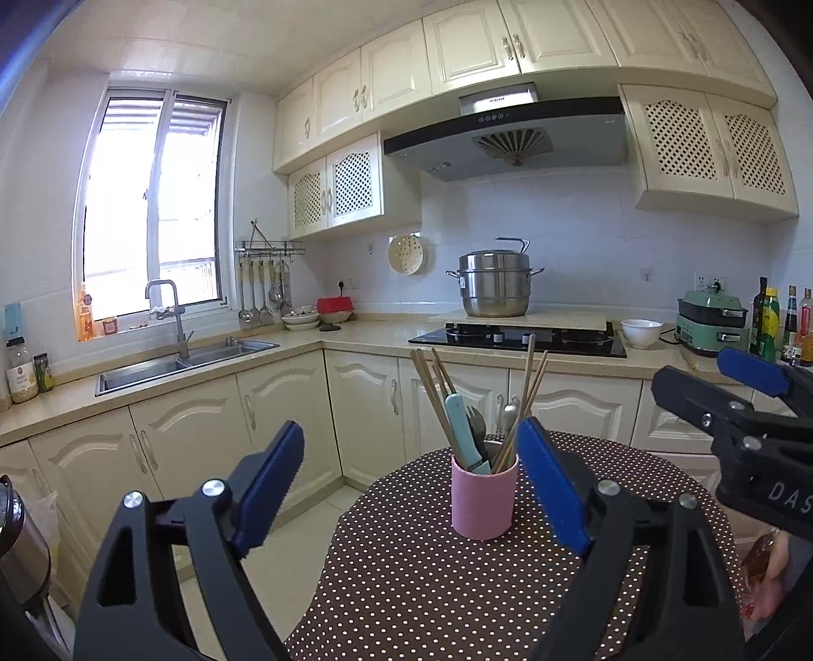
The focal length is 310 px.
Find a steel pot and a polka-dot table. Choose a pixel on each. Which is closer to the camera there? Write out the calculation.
Steel pot: at (495, 285), depth ≈ 108.7 cm
Polka-dot table: at (432, 584), depth ≈ 26.9 cm
Compare the depths: 26.9 < 108.7
Closer to the camera: polka-dot table
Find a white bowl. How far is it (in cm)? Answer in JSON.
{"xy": [641, 331], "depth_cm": 78.8}
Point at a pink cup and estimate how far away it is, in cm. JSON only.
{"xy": [485, 501], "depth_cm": 32.0}
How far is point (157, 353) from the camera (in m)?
1.14
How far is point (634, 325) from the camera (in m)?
0.81
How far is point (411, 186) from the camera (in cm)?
150.2
